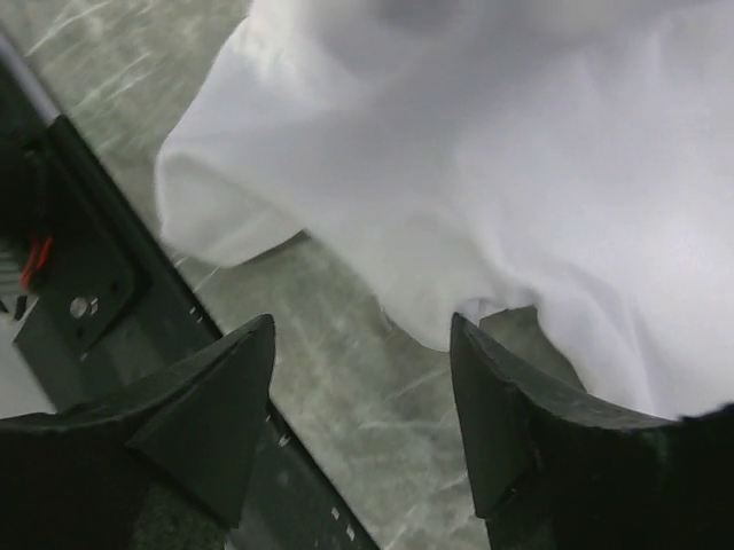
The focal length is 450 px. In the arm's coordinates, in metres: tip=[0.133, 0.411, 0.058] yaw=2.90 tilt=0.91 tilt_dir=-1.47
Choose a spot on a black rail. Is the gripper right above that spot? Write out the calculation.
Black rail: pixel (69, 264)
Spot straight below the gripper: (405, 313)
Gap right in the image ≈ -0.197 m
Gap up in the image ≈ 0.019 m
Image right, in the arm's axes = (cos(yaw), sin(yaw)) = (cos(2.90), sin(2.90)) = (-0.971, 0.239)
Image up, in the arm's axes = (-sin(yaw), cos(yaw)) = (-0.239, -0.971)
Move = gap right × image right + gap up × image up = -0.197 × (-0.971, 0.239) + 0.019 × (-0.239, -0.971) = (0.187, -0.066) m
Target = tip + move = (0.133, 0.411) + (0.187, -0.066) = (0.320, 0.345) m
Length of the move = √(0.187² + (-0.066)²) = 0.198 m
Lined up (within 0.02 m)? 0.198 ≥ 0.02, so no
